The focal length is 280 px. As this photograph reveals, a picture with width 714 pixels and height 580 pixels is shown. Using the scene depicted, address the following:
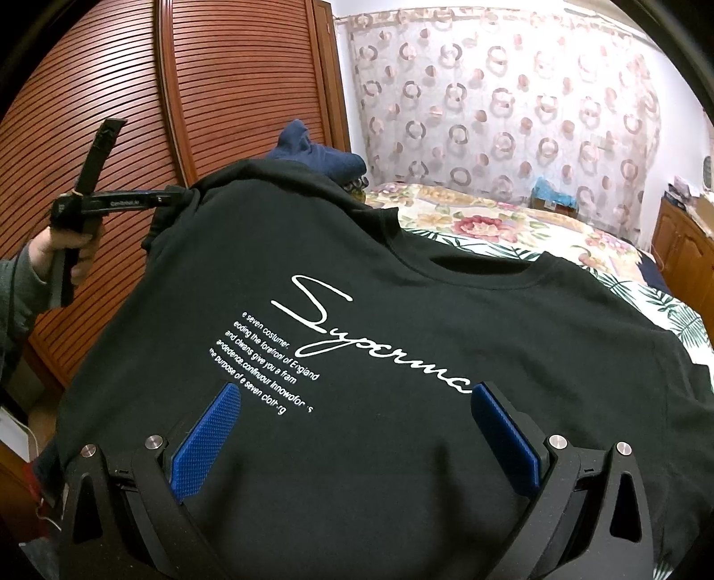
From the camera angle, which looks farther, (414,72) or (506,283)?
(414,72)

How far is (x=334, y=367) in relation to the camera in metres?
0.184

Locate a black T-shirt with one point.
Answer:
[379, 250]

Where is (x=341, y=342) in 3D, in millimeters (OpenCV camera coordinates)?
(-8, 26, 201)

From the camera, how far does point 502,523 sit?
0.294 ft

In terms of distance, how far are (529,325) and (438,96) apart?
202.3 cm

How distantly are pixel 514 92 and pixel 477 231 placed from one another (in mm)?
1277

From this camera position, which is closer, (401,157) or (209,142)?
(209,142)

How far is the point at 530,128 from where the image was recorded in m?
1.264

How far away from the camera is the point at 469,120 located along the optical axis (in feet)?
4.870

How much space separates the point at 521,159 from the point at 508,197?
0.302 metres

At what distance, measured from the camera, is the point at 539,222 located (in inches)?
38.08

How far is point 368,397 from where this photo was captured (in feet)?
0.542

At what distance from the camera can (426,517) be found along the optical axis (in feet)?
0.335

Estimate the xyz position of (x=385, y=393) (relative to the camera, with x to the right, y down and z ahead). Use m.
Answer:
(0.021, 0.053, 0.166)

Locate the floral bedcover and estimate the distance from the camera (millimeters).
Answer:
(491, 219), 1004 millimeters

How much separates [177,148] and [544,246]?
4.267 ft

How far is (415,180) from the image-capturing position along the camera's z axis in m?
2.010

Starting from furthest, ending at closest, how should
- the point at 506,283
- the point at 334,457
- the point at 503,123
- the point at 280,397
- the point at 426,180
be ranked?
1. the point at 426,180
2. the point at 503,123
3. the point at 506,283
4. the point at 280,397
5. the point at 334,457
